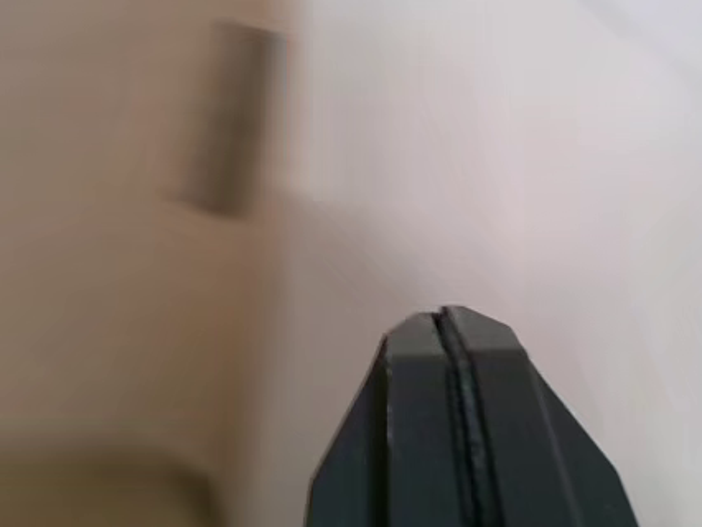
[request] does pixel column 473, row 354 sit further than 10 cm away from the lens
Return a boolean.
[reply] false
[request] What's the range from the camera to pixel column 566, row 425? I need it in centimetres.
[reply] 6.5 cm
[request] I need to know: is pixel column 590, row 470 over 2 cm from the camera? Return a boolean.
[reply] true
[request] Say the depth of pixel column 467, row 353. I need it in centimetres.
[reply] 7.3 cm
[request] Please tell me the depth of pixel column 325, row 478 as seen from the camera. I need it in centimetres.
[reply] 6.1 cm
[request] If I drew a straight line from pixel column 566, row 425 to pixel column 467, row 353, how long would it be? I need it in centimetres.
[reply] 1.4 cm
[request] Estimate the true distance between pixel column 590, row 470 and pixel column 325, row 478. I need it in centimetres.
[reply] 2.5 cm
